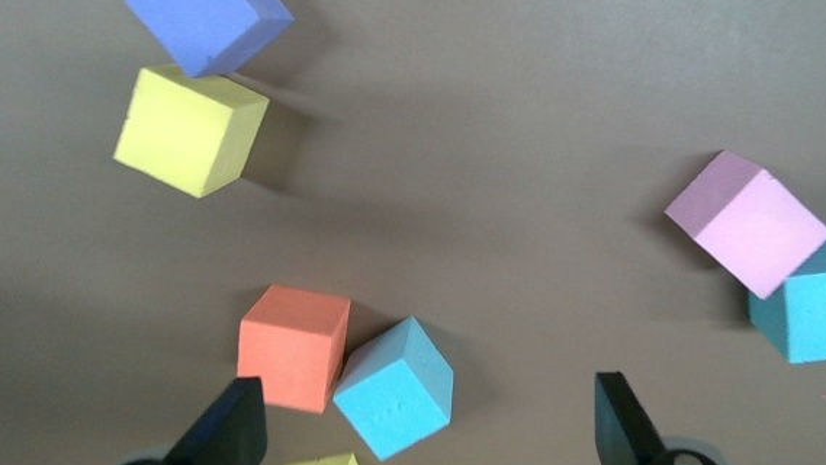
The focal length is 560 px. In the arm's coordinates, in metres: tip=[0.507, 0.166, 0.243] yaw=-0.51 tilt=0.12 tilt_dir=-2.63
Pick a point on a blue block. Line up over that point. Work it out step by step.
Blue block: at (205, 0)
Spot straight below the gripper: (470, 186)
Gap right in the image ≈ -0.150 m
Gap up in the image ≈ 0.126 m
Image right, in the arm's axes = (cos(yaw), sin(yaw)) = (cos(-0.51), sin(-0.51)) = (0.873, -0.488)
Image up, in the arm's axes = (-sin(yaw), cos(yaw)) = (0.488, 0.873)
Move = gap right × image right + gap up × image up = -0.150 × (0.873, -0.488) + 0.126 × (0.488, 0.873) = (-0.069, 0.183) m
Goal = tip + move = (0.507, 0.166) + (-0.069, 0.183) = (0.438, 0.349) m
Length of the move = √((-0.069)² + 0.183²) = 0.196 m
Lined up already (within 0.02 m)? 0.196 ≥ 0.02, so no
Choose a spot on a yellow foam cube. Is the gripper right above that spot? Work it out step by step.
Yellow foam cube: at (192, 127)
Spot straight below the gripper: (470, 186)
Gap right in the image ≈ -0.166 m
Gap up in the image ≈ 0.051 m
Image right, in the arm's axes = (cos(yaw), sin(yaw)) = (cos(-0.51), sin(-0.51)) = (0.873, -0.488)
Image up, in the arm's axes = (-sin(yaw), cos(yaw)) = (0.488, 0.873)
Move = gap right × image right + gap up × image up = -0.166 × (0.873, -0.488) + 0.051 × (0.488, 0.873) = (-0.120, 0.126) m
Goal = tip + move = (0.507, 0.166) + (-0.120, 0.126) = (0.387, 0.292) m
Length of the move = √((-0.120)² + 0.126²) = 0.174 m
Lined up (within 0.02 m)? 0.174 ≥ 0.02, so no
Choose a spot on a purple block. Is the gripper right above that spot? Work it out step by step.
Purple block: at (736, 211)
Spot straight below the gripper: (470, 186)
Gap right in the image ≈ 0.165 m
Gap up in the image ≈ -0.002 m
Image right, in the arm's axes = (cos(yaw), sin(yaw)) = (cos(-0.51), sin(-0.51)) = (0.873, -0.488)
Image up, in the arm's axes = (-sin(yaw), cos(yaw)) = (0.488, 0.873)
Move = gap right × image right + gap up × image up = 0.165 × (0.873, -0.488) + (-0.002) × (0.488, 0.873) = (0.143, -0.082) m
Goal = tip + move = (0.507, 0.166) + (0.143, -0.082) = (0.650, 0.084) m
Length of the move = √(0.143² + (-0.082)²) = 0.165 m
Lined up (within 0.02 m)? 0.165 ≥ 0.02, so no
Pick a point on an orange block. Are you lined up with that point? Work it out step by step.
Orange block: at (292, 334)
Spot straight below the gripper: (470, 186)
Gap right in the image ≈ -0.116 m
Gap up in the image ≈ -0.086 m
Image right, in the arm's axes = (cos(yaw), sin(yaw)) = (cos(-0.51), sin(-0.51)) = (0.873, -0.488)
Image up, in the arm's axes = (-sin(yaw), cos(yaw)) = (0.488, 0.873)
Move = gap right × image right + gap up × image up = -0.116 × (0.873, -0.488) + (-0.086) × (0.488, 0.873) = (-0.143, -0.018) m
Goal = tip + move = (0.507, 0.166) + (-0.143, -0.018) = (0.364, 0.148) m
Length of the move = √((-0.143)² + (-0.018)²) = 0.144 m
Lined up (within 0.02 m)? 0.144 ≥ 0.02, so no
